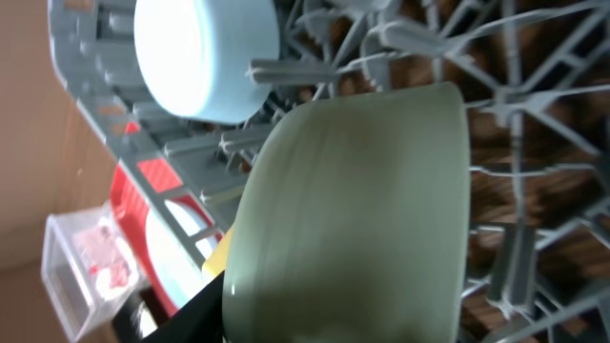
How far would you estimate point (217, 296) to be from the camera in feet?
0.241

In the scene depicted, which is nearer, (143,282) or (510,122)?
(510,122)

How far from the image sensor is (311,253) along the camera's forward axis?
0.223ft

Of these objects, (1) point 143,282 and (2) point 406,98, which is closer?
(2) point 406,98

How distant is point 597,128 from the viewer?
144 mm

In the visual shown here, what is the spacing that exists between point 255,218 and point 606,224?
0.599 feet

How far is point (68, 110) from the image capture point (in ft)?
2.081

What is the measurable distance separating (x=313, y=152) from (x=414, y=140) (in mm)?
24

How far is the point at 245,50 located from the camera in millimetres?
190

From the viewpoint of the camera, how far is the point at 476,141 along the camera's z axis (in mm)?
179

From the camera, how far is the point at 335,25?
0.695 ft

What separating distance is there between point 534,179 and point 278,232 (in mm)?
162

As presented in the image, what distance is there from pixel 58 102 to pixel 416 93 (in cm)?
74.4

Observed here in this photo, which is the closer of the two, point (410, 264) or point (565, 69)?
point (410, 264)

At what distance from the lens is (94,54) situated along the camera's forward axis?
32.3 centimetres

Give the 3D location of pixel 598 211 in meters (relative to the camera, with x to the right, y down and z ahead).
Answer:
(0.145, 0.020, 0.151)

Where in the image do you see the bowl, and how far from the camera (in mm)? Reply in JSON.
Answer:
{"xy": [353, 219], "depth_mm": 68}

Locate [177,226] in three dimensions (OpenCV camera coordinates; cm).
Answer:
(-10.7, 4.8, 26.5)
